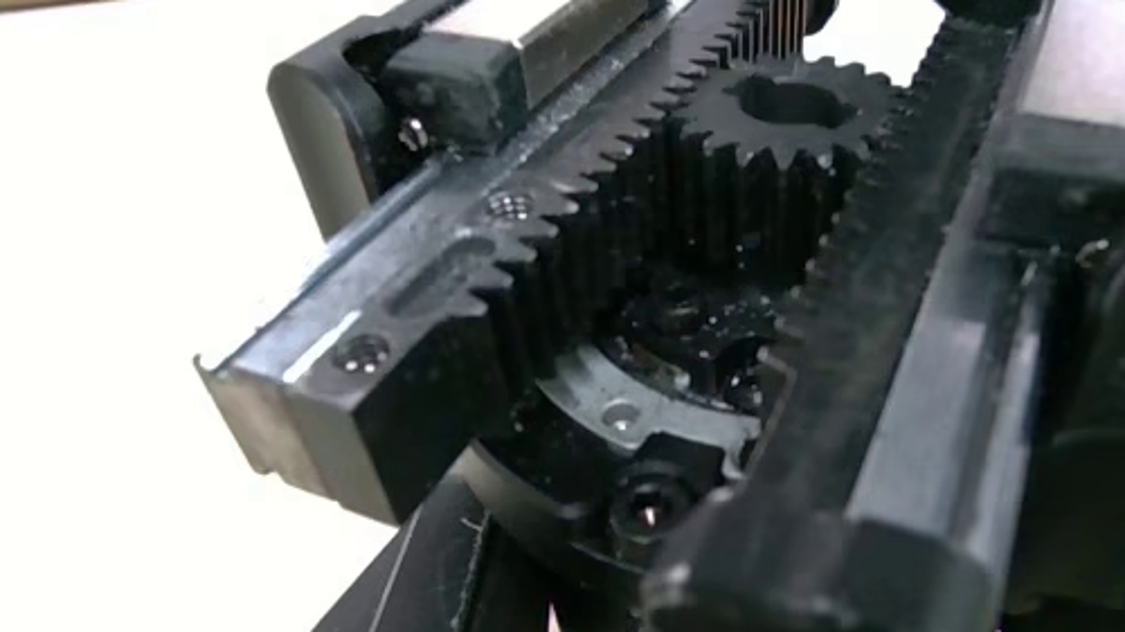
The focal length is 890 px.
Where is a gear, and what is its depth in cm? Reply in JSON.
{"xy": [775, 133], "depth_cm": 6.6}
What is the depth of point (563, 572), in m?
0.07
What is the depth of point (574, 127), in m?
0.06
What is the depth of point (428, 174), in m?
0.06
